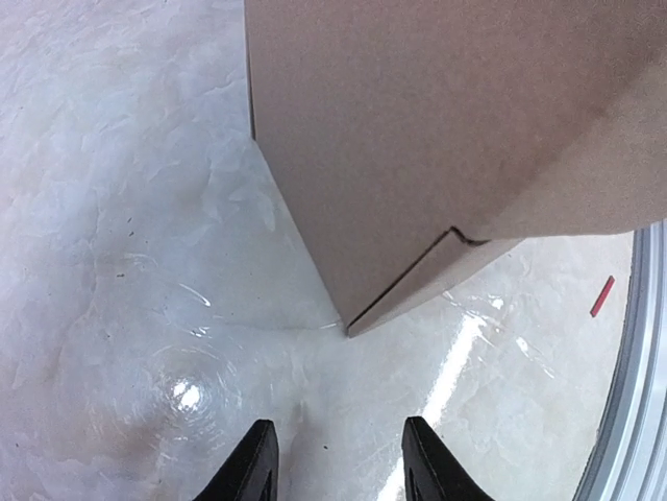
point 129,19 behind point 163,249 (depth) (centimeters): 5.2
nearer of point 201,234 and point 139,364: point 139,364
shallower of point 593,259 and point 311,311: point 311,311
